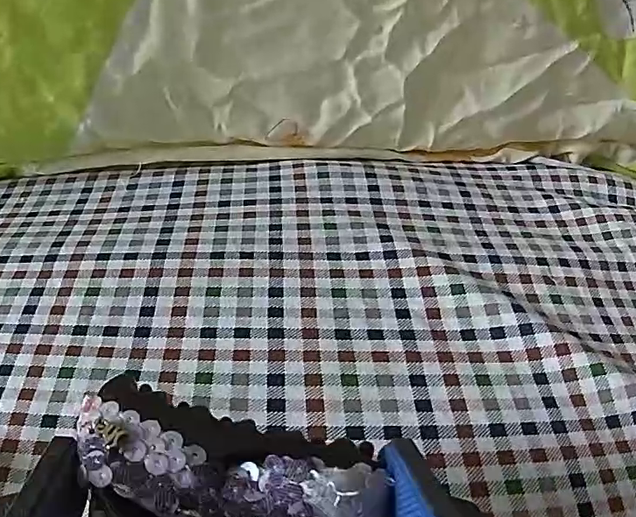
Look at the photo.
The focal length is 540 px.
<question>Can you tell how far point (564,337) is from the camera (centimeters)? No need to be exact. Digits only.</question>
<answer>22</answer>
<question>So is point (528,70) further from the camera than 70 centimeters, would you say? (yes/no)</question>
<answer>No</answer>
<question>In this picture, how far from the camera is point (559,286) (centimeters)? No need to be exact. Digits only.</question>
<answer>25</answer>
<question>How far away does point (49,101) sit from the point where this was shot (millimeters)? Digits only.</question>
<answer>261</answer>
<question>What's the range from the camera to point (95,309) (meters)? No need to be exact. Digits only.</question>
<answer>0.22</answer>
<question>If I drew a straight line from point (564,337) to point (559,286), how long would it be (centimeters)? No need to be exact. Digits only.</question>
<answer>4</answer>
